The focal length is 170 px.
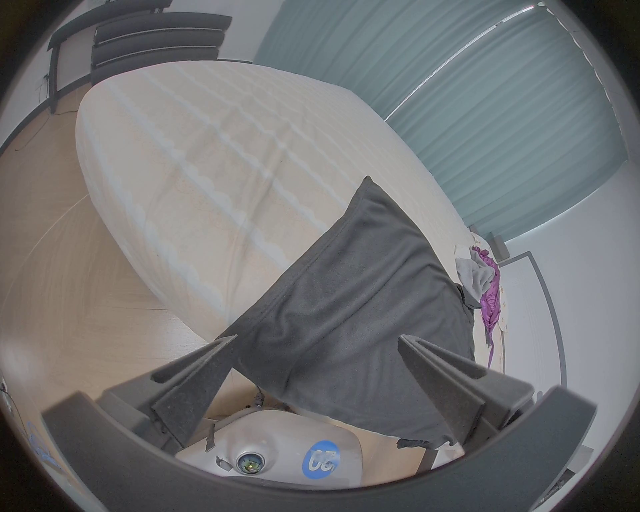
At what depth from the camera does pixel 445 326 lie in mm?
317

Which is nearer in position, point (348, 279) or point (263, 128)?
point (348, 279)

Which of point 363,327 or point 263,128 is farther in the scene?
point 263,128

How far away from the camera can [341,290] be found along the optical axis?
20.1 cm

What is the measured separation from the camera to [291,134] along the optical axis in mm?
283

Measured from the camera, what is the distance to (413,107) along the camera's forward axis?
41.36 inches

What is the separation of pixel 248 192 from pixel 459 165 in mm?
1794

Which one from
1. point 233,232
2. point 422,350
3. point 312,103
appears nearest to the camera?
point 422,350

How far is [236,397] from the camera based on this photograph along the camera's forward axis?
1.336 ft

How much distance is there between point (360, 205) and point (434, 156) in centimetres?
155.6

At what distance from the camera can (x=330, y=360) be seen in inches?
6.40

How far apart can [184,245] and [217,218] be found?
0.043m

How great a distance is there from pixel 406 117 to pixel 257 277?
173.8 cm

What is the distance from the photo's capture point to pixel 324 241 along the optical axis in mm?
218

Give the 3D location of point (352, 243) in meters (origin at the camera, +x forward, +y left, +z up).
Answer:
(0.242, -0.046, 0.019)

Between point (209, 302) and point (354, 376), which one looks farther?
point (354, 376)

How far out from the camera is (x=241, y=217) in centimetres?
17.4

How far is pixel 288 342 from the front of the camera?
0.492 ft

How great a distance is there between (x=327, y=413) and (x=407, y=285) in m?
0.233

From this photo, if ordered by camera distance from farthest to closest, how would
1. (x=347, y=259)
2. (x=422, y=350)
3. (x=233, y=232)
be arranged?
(x=347, y=259)
(x=233, y=232)
(x=422, y=350)

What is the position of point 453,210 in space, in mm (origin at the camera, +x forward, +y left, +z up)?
(1029, -957, 325)

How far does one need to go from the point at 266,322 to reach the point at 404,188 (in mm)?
545

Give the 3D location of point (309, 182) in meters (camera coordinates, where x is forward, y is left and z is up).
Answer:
(0.256, 0.016, 0.115)
